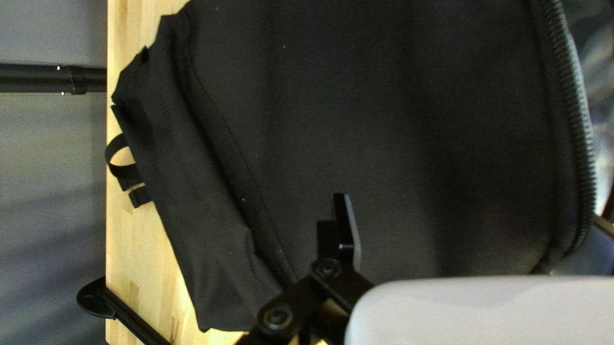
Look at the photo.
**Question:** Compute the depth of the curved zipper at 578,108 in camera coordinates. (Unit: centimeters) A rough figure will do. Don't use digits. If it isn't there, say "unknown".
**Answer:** Fifteen centimetres.

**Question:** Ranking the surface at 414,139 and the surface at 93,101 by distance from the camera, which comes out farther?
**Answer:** The surface at 93,101.

